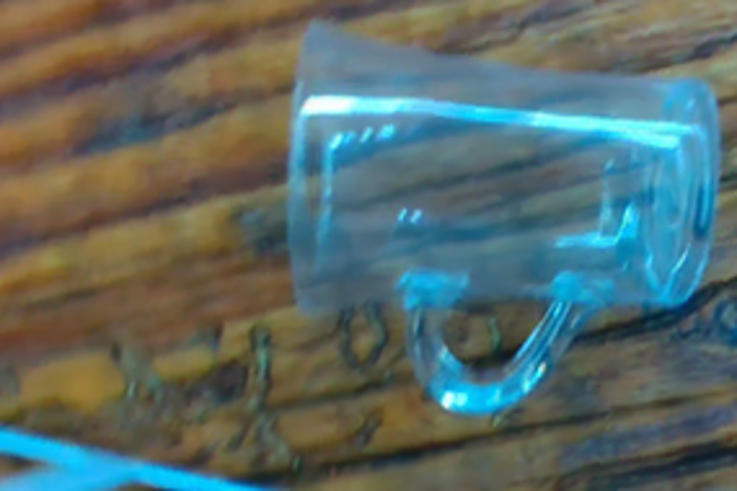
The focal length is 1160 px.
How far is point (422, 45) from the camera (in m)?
0.426
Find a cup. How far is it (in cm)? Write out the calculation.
Pixel: (497, 182)
Endpoints: (288, 202), (704, 266)
Apparent span = √((704 − 288)² + (266 − 202)²) = 421 px
Physical span ≈ 14.9 cm
Depth = focal length × physical span / apparent span = 1160 × 14.9 / 421 = 41.1 cm
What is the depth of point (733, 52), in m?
0.426
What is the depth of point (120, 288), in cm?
43.0
